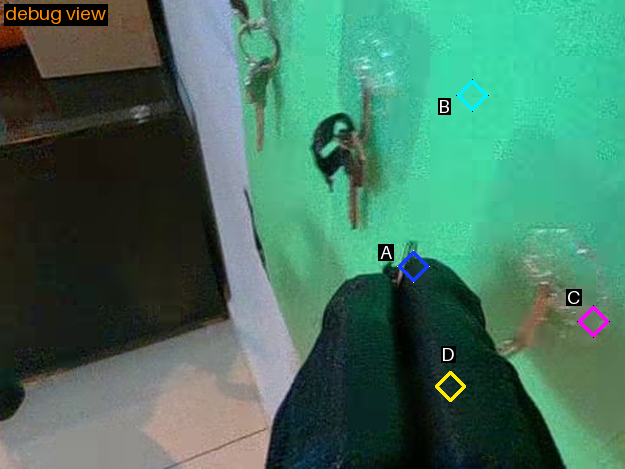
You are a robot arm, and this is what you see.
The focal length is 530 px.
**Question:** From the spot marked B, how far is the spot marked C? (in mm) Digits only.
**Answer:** 58

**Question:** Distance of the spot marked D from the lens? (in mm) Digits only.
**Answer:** 62

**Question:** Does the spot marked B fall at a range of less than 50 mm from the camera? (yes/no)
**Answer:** No

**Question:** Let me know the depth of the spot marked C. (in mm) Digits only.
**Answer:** 103

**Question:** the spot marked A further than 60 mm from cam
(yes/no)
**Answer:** Yes

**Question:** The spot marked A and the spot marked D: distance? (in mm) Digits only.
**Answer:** 35

